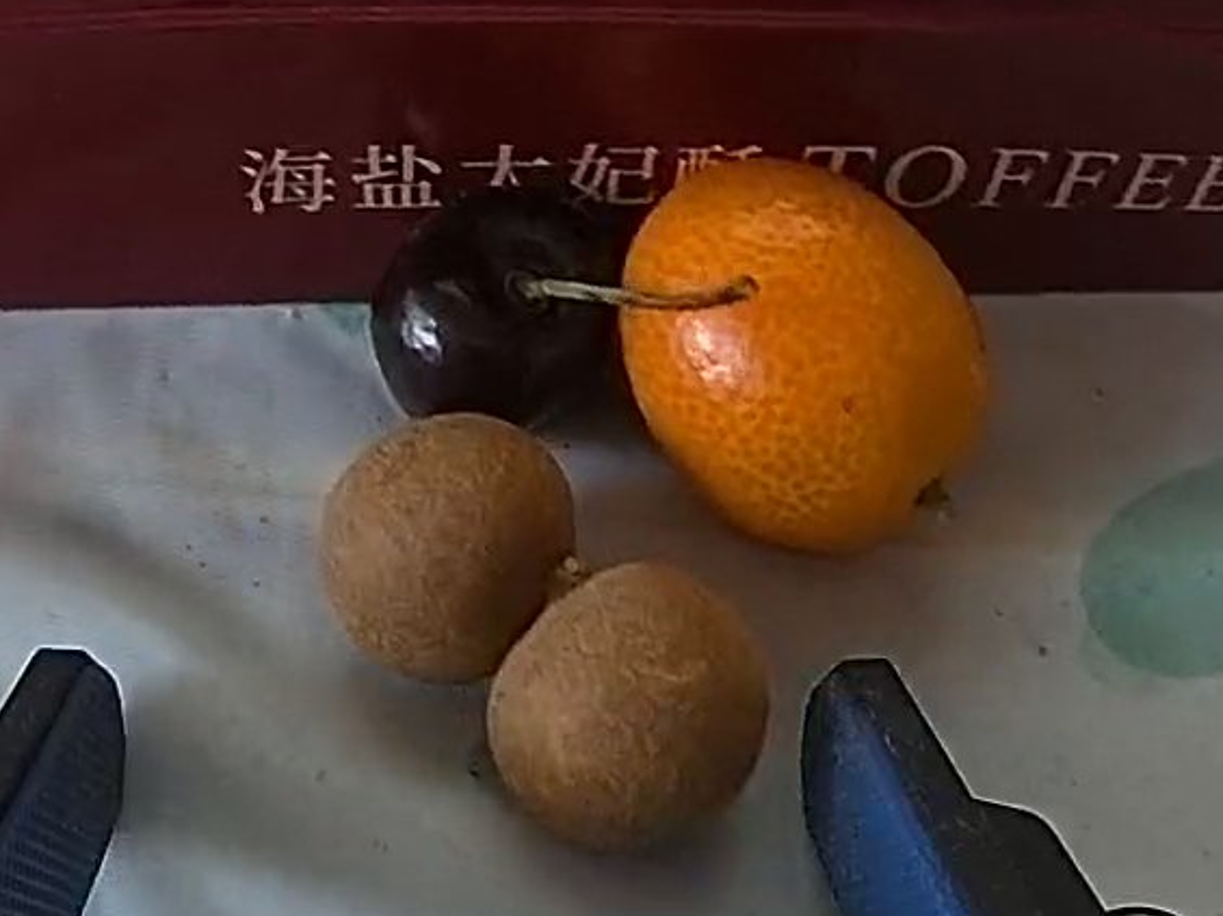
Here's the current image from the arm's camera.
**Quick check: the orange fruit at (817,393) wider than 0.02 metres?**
Yes

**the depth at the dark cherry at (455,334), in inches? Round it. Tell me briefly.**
The depth of the dark cherry at (455,334) is 5 inches.

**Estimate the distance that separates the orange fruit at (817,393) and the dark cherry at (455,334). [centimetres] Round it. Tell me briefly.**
The orange fruit at (817,393) and the dark cherry at (455,334) are 4 centimetres apart.

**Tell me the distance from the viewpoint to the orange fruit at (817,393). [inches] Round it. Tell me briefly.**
The camera sees the orange fruit at (817,393) at a depth of 5 inches.

